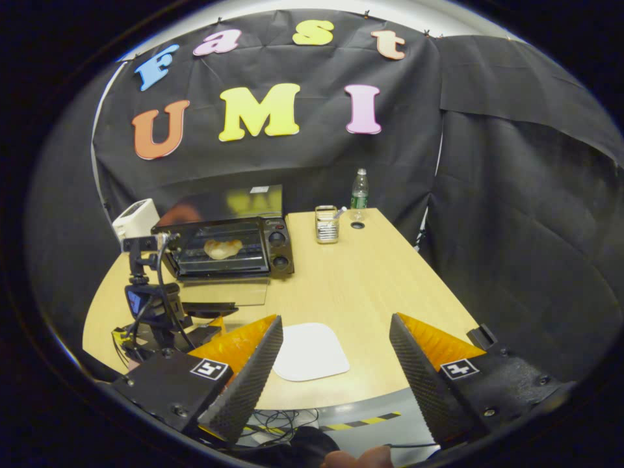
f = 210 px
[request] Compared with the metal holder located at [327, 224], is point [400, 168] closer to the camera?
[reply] no
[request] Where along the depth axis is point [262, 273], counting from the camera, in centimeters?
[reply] about 51.5 centimeters
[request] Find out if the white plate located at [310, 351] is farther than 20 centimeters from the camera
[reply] yes
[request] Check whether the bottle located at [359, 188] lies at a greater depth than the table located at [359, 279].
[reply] yes
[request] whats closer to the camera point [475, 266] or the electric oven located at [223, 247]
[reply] the electric oven located at [223, 247]
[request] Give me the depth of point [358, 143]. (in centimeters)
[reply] about 89.4 centimeters
